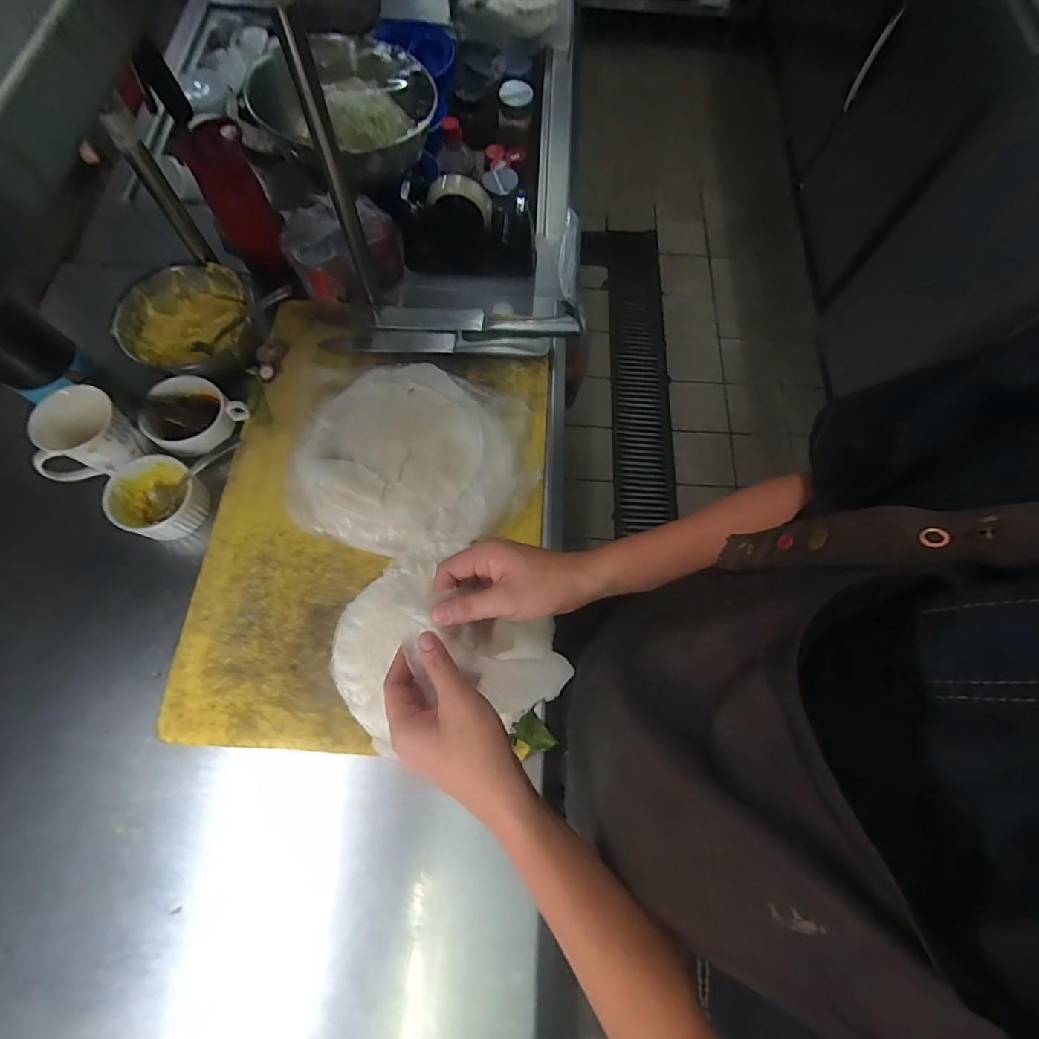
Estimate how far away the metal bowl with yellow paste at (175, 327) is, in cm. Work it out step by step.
Edge pixels: (111, 322), (255, 322)
Physical size ≈ 19.5 cm
Size in pixels = 255 - 111 = 144 px
Focal length ≈ 480 px
Depth = focal length * physical size / size in pixels = 480 * 19.5 / 144 = 65.0 cm
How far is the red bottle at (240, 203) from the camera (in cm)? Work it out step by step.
Edge pixels: (197, 121), (279, 285)
Physical size ≈ 25.8 cm
Size in pixels = sqrt((279 - 197)^2 + (285 - 121)^2) = 183 px
Depth = focal length * physical size / size in pixels = 480 * 25.8 / 183 = 67.7 cm
